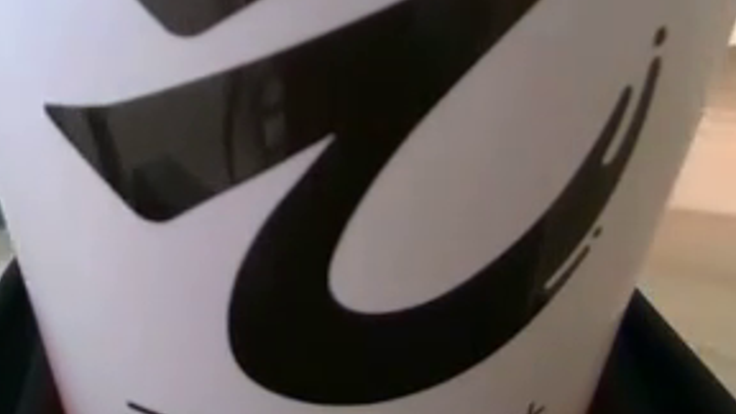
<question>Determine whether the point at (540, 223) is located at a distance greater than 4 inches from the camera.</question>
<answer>no</answer>
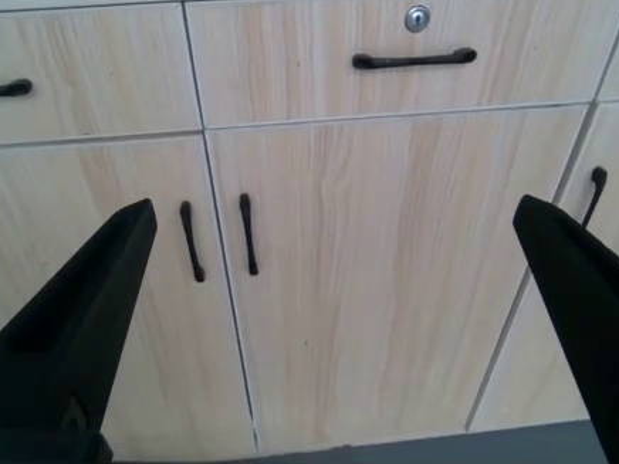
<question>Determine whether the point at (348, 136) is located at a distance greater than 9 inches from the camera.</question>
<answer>yes</answer>
